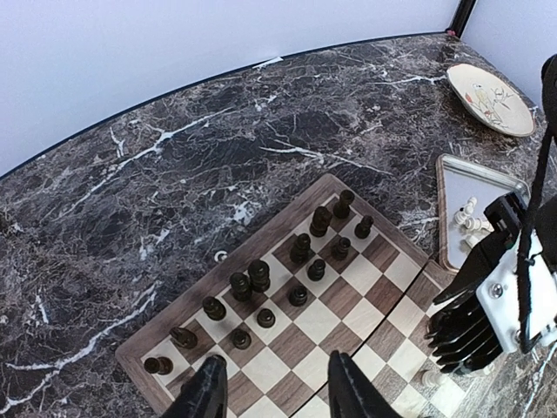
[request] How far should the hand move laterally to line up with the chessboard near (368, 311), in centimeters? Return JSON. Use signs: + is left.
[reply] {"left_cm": -8.5}
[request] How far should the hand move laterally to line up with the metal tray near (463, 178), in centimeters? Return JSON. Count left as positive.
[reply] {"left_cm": -26.2}
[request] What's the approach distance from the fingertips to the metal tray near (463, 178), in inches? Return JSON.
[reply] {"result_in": 11.0}
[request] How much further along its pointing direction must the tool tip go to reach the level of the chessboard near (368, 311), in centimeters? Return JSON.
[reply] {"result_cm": 12.9}
